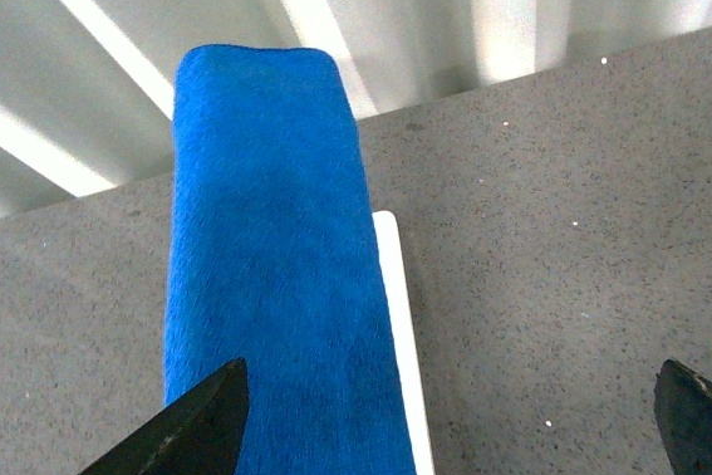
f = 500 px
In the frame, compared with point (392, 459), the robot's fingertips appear higher.
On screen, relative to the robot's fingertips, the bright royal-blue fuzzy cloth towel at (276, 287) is higher.
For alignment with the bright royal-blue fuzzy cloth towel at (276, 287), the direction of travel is left.
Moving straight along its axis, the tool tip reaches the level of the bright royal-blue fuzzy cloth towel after 120mm.
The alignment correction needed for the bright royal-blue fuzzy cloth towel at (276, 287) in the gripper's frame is 66mm to the left and 51mm down.
